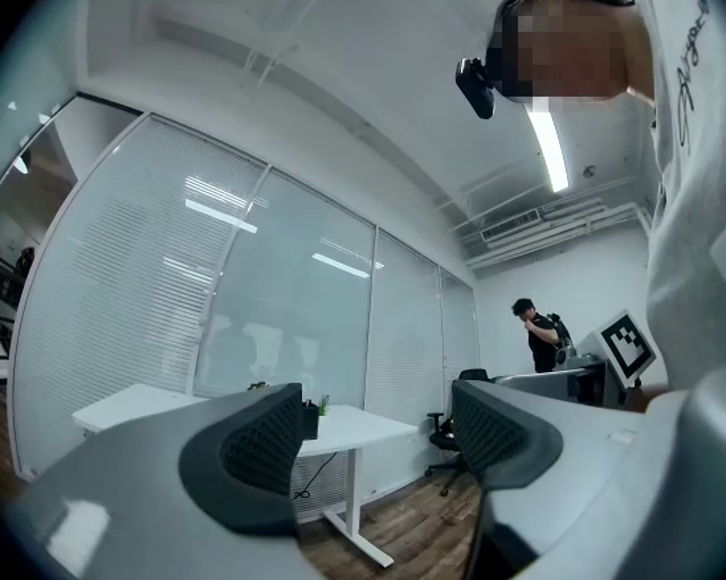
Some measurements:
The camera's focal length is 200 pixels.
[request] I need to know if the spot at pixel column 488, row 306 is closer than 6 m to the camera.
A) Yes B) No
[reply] A
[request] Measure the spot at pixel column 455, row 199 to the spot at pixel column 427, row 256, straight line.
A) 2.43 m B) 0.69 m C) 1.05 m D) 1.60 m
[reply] C
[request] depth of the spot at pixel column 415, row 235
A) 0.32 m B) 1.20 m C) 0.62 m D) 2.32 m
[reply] D
